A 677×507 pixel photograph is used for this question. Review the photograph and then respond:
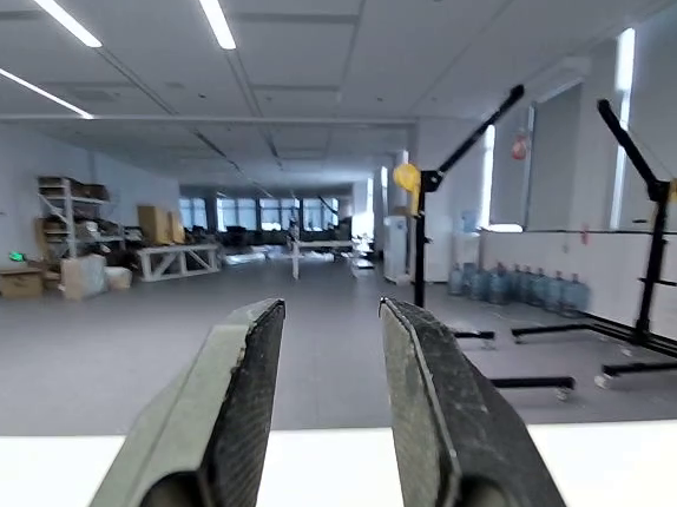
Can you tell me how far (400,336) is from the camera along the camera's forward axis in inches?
3.06

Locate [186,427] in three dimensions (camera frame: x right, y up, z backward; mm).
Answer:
(-24, -27, -54)

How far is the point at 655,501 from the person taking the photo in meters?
0.353

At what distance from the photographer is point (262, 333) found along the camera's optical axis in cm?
7.6

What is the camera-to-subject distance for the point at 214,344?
6.9 cm

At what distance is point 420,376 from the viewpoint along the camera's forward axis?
0.064m

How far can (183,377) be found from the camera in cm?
6.3

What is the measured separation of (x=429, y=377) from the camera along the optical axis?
6.3 centimetres

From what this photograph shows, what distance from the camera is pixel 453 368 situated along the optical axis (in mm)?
65

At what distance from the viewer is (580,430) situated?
484mm
